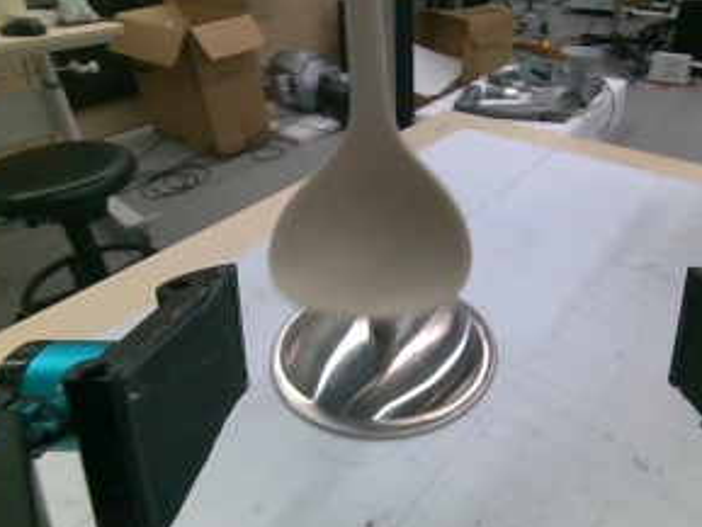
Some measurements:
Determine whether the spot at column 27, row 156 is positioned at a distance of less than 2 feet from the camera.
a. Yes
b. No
b. No
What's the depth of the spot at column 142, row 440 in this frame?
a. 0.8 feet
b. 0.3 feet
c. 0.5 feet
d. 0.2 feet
d. 0.2 feet
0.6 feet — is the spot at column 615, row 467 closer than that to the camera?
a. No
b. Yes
a. No
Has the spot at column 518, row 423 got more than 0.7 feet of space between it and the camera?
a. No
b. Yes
b. Yes
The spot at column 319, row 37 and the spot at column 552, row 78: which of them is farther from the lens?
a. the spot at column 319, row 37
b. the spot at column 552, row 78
a. the spot at column 319, row 37
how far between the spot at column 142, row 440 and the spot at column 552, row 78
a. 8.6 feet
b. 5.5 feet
a. 8.6 feet
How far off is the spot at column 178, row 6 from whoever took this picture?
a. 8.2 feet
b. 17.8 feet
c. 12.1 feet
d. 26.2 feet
a. 8.2 feet
